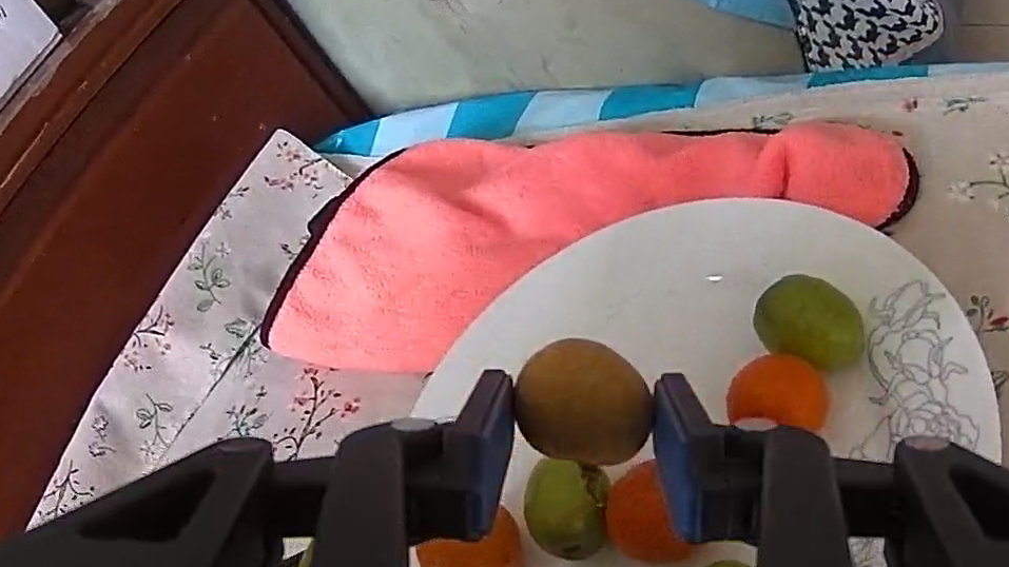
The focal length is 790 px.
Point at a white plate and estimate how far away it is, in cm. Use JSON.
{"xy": [668, 285], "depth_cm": 28.2}
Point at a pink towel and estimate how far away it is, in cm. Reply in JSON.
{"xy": [445, 222], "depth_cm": 34.3}
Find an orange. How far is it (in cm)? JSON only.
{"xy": [779, 389], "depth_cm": 21.1}
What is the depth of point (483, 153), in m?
0.393
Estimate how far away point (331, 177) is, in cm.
47.4
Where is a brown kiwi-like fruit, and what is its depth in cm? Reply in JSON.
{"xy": [580, 398], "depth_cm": 13.7}
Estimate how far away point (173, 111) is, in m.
0.433
